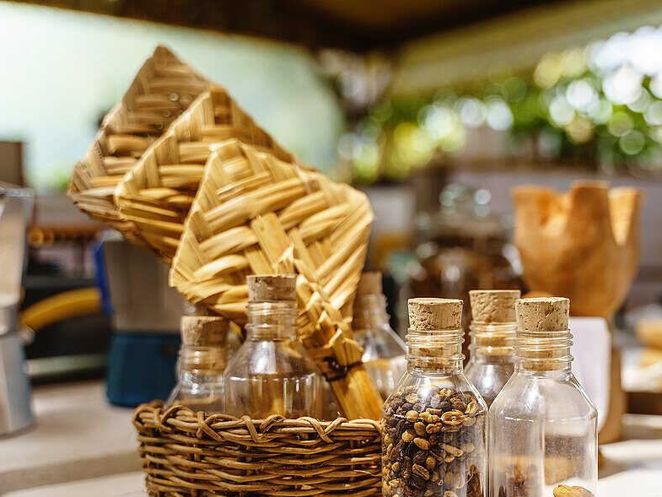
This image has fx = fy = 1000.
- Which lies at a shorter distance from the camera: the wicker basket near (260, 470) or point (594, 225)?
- Out of the wicker basket near (260, 470) and point (594, 225), closest to the camera is the wicker basket near (260, 470).
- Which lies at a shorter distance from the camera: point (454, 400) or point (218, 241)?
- Out of point (454, 400) and point (218, 241), closest to the camera is point (454, 400).
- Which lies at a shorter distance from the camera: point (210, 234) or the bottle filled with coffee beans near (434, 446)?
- Out of point (210, 234) and the bottle filled with coffee beans near (434, 446), closest to the camera is the bottle filled with coffee beans near (434, 446).
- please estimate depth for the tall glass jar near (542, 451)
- The camera sees the tall glass jar near (542, 451) at a depth of 0.413 m.
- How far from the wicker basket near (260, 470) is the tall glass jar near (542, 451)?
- The distance separating the tall glass jar near (542, 451) and the wicker basket near (260, 470) is roughly 0.125 m.
